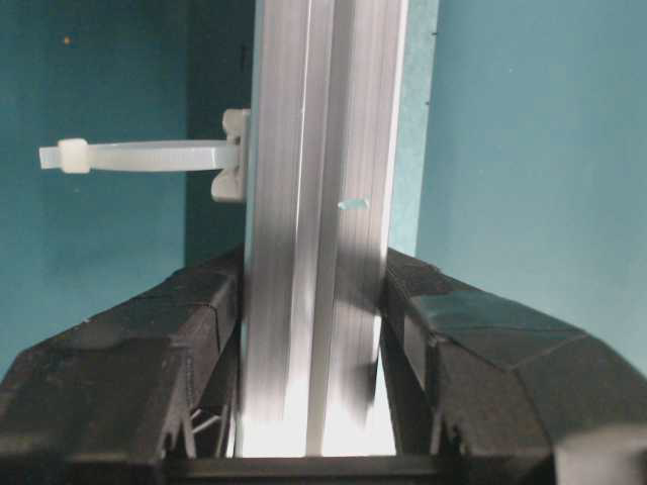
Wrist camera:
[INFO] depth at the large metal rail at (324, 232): 12.5 cm
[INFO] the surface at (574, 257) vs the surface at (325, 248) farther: The surface at (574, 257)
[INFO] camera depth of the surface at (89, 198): 18.7 cm
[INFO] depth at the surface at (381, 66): 12.0 cm
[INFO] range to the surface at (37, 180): 18.6 cm
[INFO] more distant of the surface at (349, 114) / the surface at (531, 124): The surface at (531, 124)
